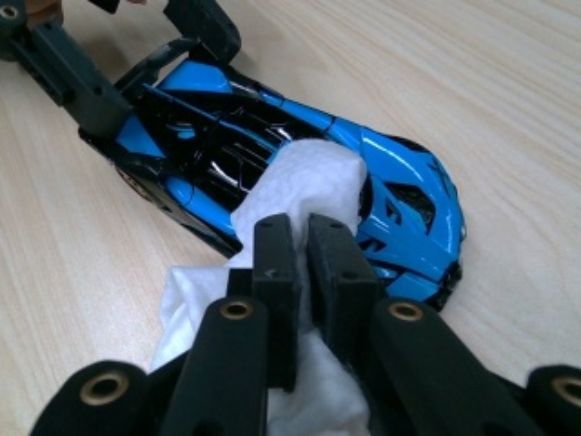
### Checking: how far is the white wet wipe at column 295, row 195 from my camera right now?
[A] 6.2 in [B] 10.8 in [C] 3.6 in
[C]

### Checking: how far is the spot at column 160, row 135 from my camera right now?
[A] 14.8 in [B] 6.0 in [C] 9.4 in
[B]

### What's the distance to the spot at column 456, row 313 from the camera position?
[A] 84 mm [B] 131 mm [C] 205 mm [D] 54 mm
[B]

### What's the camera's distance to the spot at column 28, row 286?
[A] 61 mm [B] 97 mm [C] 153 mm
[C]

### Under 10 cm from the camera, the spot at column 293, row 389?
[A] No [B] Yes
[B]

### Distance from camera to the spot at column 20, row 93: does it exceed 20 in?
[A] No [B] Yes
[A]

